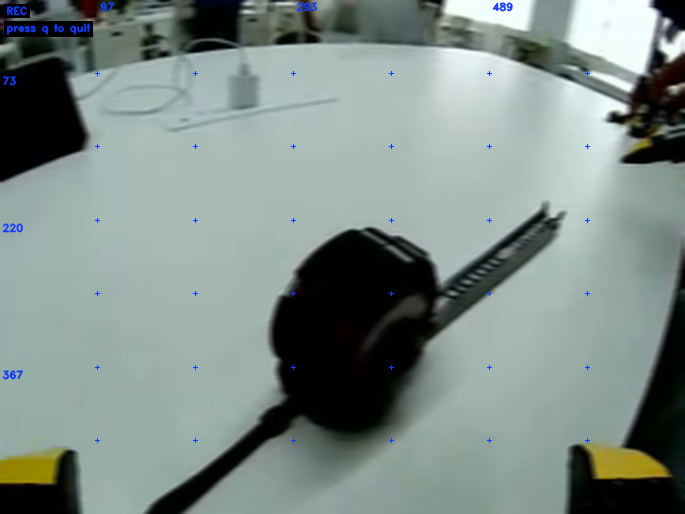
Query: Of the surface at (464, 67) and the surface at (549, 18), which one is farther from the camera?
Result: surface at (549, 18)
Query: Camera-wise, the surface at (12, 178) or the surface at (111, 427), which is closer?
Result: surface at (111, 427)
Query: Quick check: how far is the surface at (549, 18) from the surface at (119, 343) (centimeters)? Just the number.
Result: 600.6
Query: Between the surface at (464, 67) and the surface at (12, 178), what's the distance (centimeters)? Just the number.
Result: 126.8
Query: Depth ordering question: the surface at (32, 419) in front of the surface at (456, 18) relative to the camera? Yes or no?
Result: yes
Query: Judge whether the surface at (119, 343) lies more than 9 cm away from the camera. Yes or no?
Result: yes
